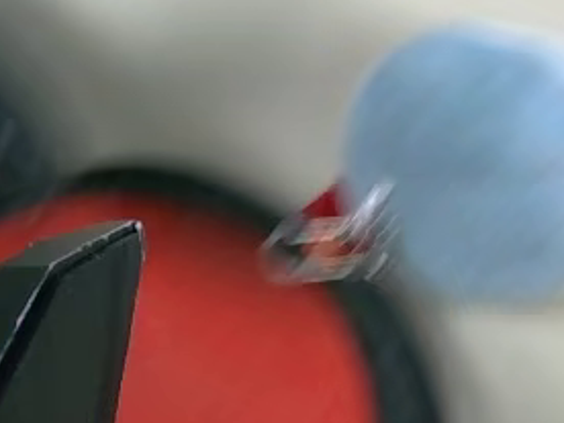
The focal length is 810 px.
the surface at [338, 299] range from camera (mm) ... 218
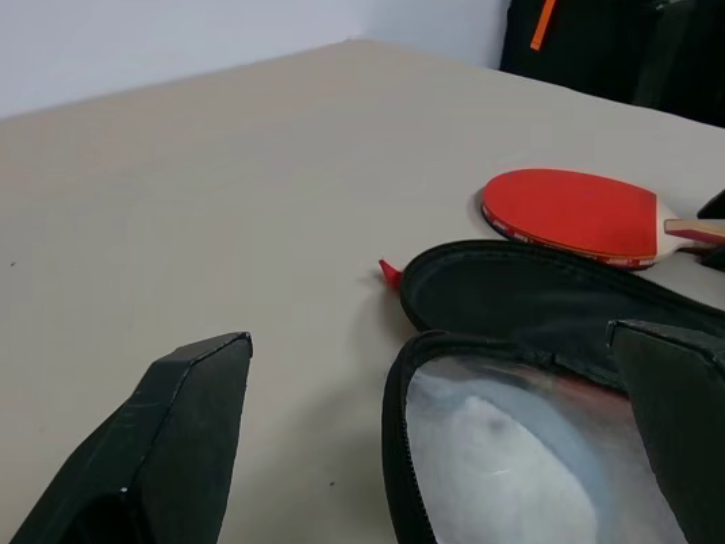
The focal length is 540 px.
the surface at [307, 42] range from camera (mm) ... 771
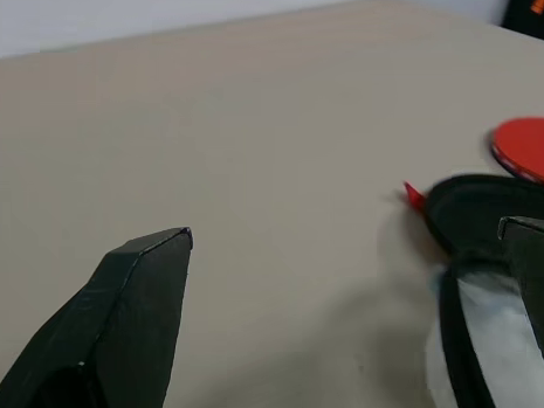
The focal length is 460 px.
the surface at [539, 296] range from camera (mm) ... 86
